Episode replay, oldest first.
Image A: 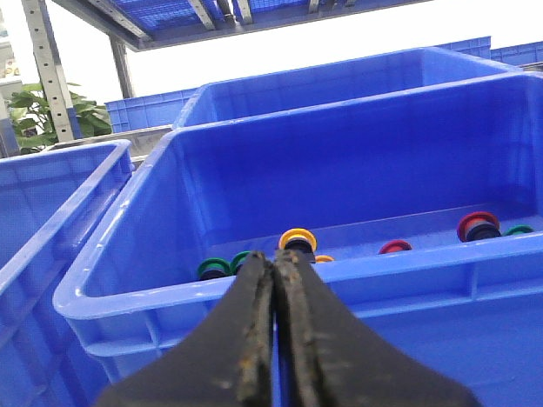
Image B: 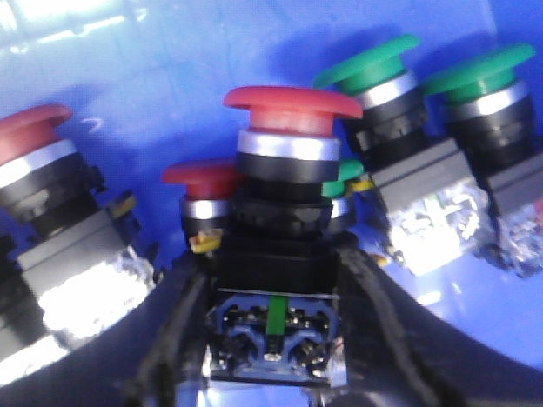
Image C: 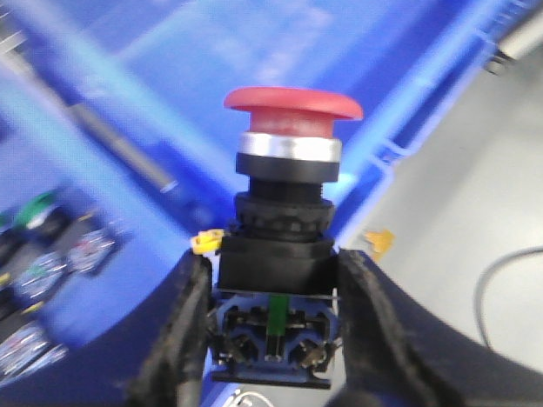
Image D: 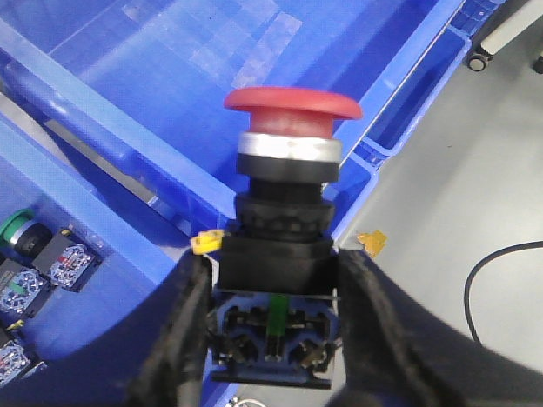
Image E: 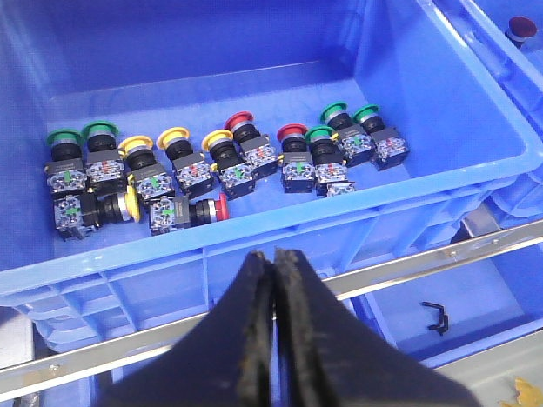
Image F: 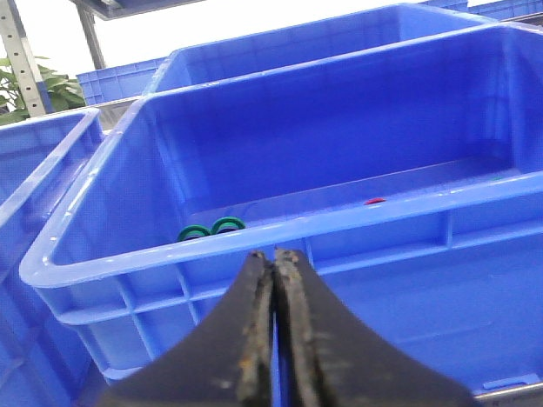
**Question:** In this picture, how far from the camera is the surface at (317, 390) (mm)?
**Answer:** 55 mm

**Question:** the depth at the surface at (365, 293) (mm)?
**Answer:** 230 mm

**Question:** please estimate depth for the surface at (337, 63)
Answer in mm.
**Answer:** 466 mm

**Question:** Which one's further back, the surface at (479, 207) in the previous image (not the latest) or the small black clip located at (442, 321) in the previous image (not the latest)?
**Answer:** the small black clip located at (442, 321) in the previous image (not the latest)

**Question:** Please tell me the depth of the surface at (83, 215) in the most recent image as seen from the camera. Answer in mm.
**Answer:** 272 mm

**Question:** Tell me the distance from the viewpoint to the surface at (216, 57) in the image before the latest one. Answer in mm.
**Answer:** 539 mm

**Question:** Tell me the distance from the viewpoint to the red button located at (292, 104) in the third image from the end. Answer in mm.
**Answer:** 105 mm

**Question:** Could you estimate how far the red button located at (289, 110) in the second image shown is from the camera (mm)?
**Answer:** 107 mm

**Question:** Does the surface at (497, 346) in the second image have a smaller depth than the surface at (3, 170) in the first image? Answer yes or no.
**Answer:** yes

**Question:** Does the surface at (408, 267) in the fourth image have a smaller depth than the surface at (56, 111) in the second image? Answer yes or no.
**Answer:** no

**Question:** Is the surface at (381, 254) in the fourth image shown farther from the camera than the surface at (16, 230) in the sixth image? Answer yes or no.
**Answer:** yes

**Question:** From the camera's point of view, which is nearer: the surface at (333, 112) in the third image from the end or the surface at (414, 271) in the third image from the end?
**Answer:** the surface at (333, 112) in the third image from the end

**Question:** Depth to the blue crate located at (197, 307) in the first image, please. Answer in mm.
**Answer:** 213 mm

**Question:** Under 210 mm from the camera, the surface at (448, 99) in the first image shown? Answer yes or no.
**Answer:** no

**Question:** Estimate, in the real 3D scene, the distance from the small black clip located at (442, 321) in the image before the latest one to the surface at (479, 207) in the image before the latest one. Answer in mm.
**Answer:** 589 mm

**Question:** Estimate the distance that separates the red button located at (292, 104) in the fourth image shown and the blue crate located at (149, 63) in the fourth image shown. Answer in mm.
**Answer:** 405 mm

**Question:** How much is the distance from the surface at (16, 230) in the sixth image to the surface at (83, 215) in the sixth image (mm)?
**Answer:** 53 mm

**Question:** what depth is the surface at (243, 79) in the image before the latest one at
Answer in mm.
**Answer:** 566 mm

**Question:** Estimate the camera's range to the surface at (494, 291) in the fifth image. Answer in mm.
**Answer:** 1049 mm

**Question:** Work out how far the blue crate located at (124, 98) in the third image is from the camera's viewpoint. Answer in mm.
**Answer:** 257 mm

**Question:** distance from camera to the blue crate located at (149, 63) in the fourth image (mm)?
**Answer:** 463 mm

